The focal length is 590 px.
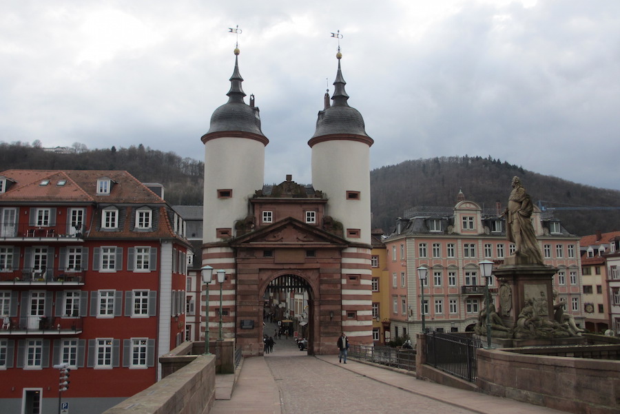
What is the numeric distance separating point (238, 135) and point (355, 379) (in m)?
23.8

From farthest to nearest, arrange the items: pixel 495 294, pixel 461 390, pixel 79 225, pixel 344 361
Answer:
1. pixel 495 294
2. pixel 79 225
3. pixel 344 361
4. pixel 461 390

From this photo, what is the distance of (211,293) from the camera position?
40281 mm

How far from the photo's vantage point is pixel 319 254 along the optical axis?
1540 inches

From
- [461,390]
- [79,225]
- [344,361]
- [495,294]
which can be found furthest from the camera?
[495,294]

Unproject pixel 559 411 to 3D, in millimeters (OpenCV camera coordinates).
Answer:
(5036, 4138, 11945)

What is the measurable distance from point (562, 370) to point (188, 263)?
44603 mm

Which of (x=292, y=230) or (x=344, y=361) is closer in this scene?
(x=344, y=361)

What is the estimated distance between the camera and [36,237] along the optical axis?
35.6 meters

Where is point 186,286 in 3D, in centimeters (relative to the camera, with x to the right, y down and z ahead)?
(-990, 634, 4728)

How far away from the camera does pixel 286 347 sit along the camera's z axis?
182ft

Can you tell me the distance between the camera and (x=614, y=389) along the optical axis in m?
10.7

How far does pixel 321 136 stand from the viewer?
4228cm

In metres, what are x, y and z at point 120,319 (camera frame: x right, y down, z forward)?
(-11.47, 6.83, 35.69)

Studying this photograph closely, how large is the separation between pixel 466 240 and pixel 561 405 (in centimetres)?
4362

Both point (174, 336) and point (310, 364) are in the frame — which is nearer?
point (310, 364)

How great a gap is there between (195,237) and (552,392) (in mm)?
59280

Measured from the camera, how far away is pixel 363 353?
33.3 m

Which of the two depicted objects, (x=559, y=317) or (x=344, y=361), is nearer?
(x=559, y=317)

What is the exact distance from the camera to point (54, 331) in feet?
114

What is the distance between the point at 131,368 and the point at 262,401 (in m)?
22.2

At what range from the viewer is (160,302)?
36312mm

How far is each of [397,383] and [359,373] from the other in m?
5.12
